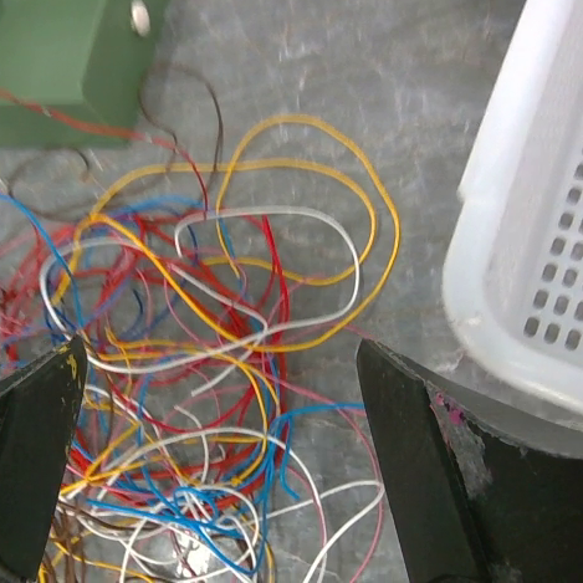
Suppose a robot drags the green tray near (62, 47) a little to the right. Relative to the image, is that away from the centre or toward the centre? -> toward the centre
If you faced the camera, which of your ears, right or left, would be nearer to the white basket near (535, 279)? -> left
